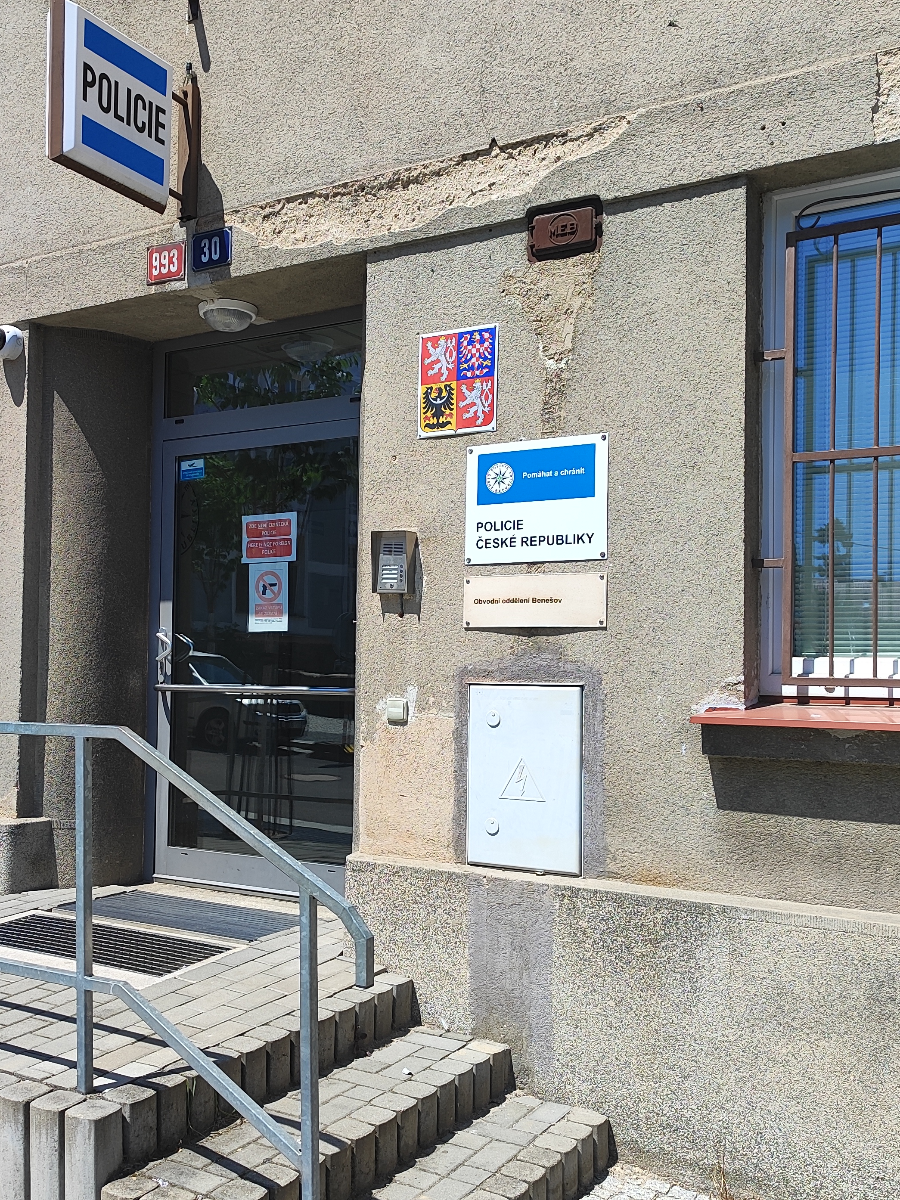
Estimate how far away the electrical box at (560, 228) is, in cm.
393.3
